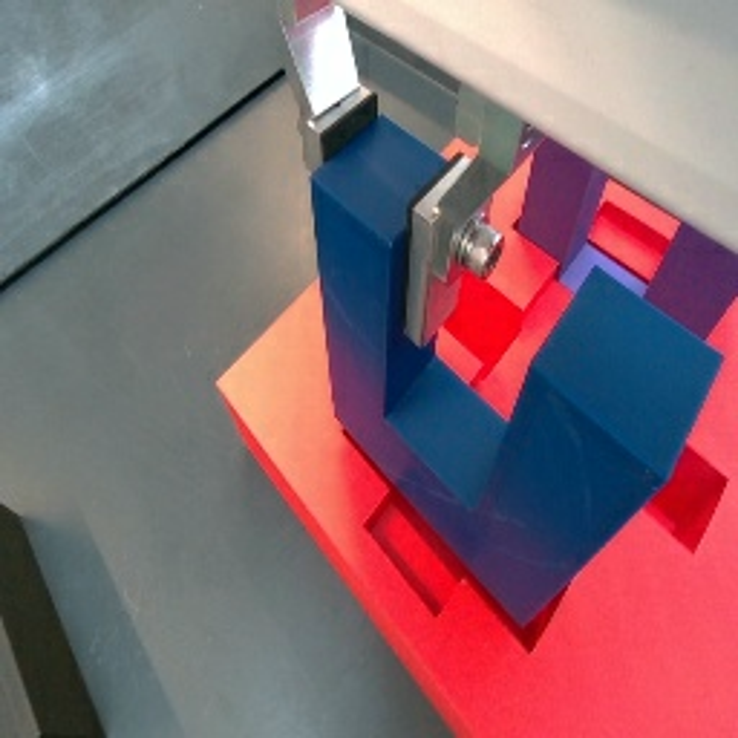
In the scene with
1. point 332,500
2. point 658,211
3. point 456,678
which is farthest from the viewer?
point 658,211

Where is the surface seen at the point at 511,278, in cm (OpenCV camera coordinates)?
(8.1, -3.7, 24.2)

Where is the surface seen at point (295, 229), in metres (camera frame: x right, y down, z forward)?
(-0.050, -0.080, 0.346)

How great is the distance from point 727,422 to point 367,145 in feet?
0.610

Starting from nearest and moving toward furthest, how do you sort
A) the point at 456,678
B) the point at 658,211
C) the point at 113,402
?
the point at 456,678 → the point at 658,211 → the point at 113,402

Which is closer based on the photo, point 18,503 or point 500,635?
point 500,635

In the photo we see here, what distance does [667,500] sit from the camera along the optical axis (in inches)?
8.70

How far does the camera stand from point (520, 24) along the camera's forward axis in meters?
0.066

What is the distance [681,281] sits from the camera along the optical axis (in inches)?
7.83

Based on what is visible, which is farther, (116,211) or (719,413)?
(116,211)

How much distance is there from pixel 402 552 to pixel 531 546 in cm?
6.8

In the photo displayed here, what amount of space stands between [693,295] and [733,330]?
3.8 cm

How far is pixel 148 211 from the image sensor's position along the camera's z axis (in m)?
0.367

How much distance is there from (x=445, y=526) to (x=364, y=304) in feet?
0.266

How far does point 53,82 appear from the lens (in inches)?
13.88

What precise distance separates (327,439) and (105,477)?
153 mm

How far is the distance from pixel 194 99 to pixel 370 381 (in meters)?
0.333

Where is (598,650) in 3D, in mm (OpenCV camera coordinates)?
(88, 78, 164)

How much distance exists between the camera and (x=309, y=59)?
0.406ft

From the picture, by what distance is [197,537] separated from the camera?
25.0 centimetres

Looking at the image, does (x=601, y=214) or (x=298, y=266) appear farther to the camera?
(x=298, y=266)

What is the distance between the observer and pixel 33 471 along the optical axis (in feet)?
0.903

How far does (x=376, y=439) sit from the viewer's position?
0.188 m
